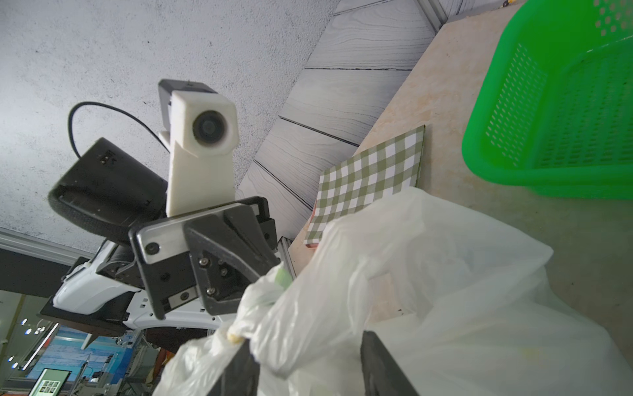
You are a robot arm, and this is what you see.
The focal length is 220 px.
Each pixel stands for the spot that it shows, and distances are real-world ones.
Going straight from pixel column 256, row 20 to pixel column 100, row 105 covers 0.362 m.
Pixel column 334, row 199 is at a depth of 0.575 m.
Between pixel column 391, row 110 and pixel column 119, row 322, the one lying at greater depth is pixel column 391, row 110.
